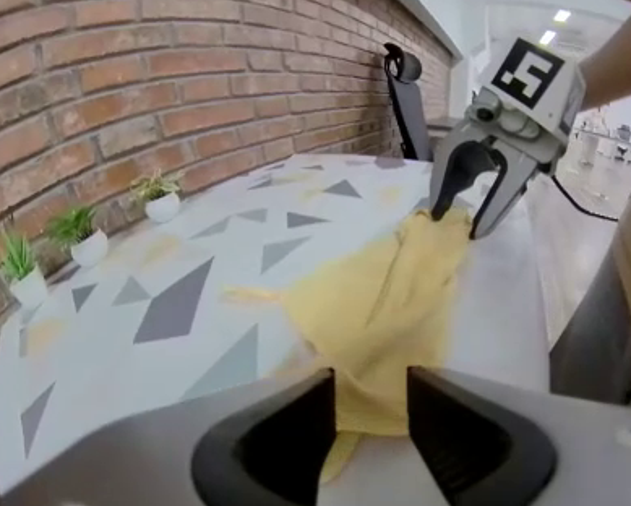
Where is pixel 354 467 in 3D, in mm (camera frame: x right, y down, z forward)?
(14, 107, 98)

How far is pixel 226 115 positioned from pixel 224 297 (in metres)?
0.472

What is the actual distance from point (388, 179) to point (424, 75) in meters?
1.597

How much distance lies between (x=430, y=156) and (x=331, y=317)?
1205mm

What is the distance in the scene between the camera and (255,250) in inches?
11.40

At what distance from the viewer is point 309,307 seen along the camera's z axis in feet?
0.653

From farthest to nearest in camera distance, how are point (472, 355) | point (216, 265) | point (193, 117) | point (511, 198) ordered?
point (193, 117) → point (216, 265) → point (511, 198) → point (472, 355)

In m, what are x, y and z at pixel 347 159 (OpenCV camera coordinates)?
(0.078, -0.241, 0.601)

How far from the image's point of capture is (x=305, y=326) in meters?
0.182

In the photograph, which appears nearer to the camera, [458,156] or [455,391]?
[455,391]

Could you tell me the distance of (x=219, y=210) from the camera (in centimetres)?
42.4

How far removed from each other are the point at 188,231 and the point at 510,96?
0.435 m

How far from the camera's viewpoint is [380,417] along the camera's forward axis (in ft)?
0.397

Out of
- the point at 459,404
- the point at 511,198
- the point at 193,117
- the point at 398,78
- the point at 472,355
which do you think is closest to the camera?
the point at 459,404

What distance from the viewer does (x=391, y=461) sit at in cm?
9.6

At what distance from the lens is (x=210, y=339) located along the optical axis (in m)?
0.188

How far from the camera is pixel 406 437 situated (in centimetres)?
10.4

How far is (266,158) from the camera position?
64.4 centimetres

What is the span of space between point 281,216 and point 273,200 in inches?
2.99

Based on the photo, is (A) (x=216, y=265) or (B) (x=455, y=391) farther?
(A) (x=216, y=265)

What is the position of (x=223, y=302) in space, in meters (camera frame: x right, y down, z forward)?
(-0.085, 0.045, 0.223)

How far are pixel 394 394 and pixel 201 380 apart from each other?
0.426 feet
